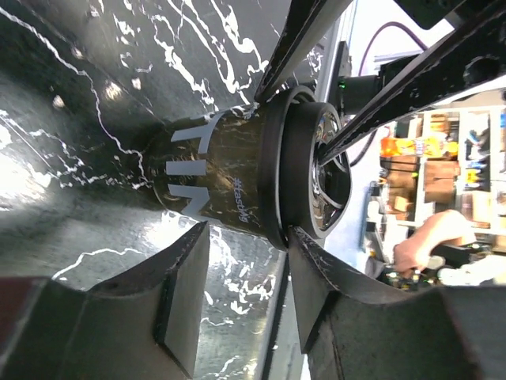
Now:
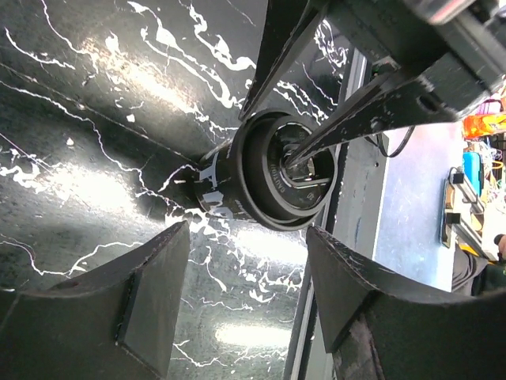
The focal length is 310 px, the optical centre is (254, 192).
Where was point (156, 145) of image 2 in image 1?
[161, 124]
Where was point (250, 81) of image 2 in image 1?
[251, 68]
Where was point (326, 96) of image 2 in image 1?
hidden
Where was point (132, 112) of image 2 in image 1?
[138, 75]
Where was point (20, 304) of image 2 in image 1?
on the gripper
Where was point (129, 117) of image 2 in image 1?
[134, 82]
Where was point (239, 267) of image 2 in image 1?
[225, 277]
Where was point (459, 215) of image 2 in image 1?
[375, 224]
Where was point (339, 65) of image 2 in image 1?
[316, 69]
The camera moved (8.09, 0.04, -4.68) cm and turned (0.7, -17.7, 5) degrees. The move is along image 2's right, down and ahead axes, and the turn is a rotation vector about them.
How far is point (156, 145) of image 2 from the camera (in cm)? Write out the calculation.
Same point in image 1: (161, 124)
Lens distortion: small
Corrected for the turn = (161, 124) rotated by (-0.7, 17.7, -5) degrees = (254, 135)
Shift in x = 254 - 156 = 98 px
Pixels from centre = 254 - 254 = 0 px
Depth = (focal length * move right - pixels from centre * move ahead) / shift = (310 * 8.09 - 0 * (-4.68)) / 98 = (2507.9 - 0) / 98 = 2507.9 / 98 = 25.6 cm
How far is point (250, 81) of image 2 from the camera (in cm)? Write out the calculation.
Same point in image 1: (251, 68)
Lens distortion: small
Corrected for the turn = (251, 68) rotated by (-0.7, 17.7, -5) degrees = (338, 64)
Shift in x = 338 - 250 = 88 px
Pixels from centre = 338 - 254 = 84 px
Depth = (focal length * move right - pixels from centre * move ahead) / shift = (310 * 8.09 - 84 * (-4.68)) / 88 = (2507.9 - (-393.12)) / 88 = 2901.02 / 88 = 33.0 cm
